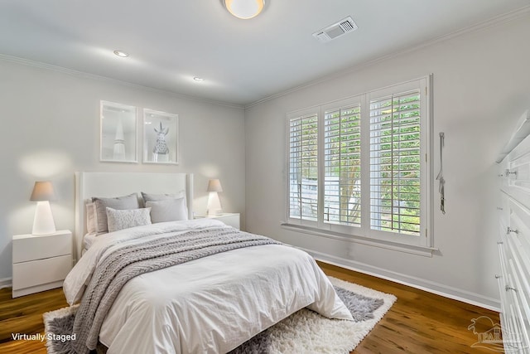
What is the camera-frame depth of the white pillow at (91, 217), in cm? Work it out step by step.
Opposite edges: (90, 202), (92, 233)
True span parallel to the image plane ≈ 38.5 cm
Apparent span = √((92 - 90)² + (233 - 202)²) = 31 px
Focal length ≈ 260 px
Depth = focal length · true span / apparent span = 260 · 38.5 / 31 = 322.9 cm
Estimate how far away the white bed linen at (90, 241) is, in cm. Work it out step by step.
Opposite edges: (98, 234), (83, 253)
True span parallel to the image plane ≈ 28.2 cm
Apparent span = √((98 - 83)² + (253 - 234)²) = 24 px
Depth = focal length · true span / apparent span = 260 · 28.2 / 24 = 305.5 cm
